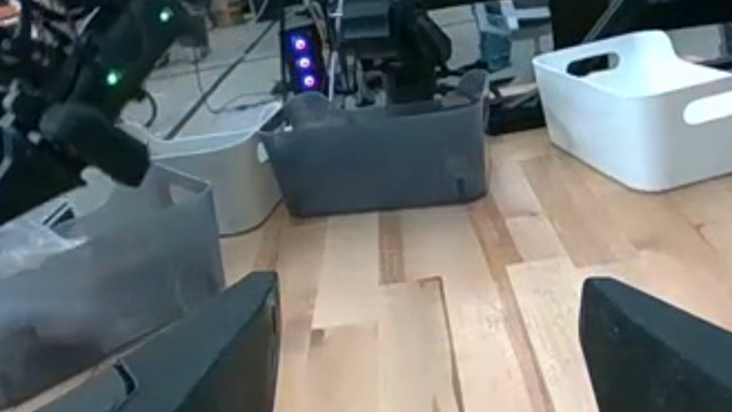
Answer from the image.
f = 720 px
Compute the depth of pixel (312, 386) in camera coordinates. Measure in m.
Approximately 0.338 m.
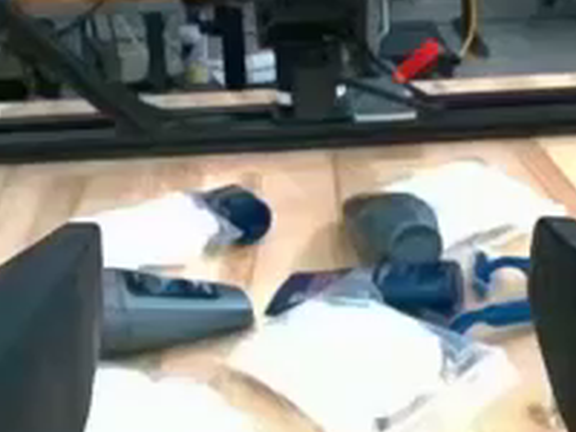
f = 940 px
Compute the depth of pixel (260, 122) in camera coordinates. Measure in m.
Approximately 0.775 m.
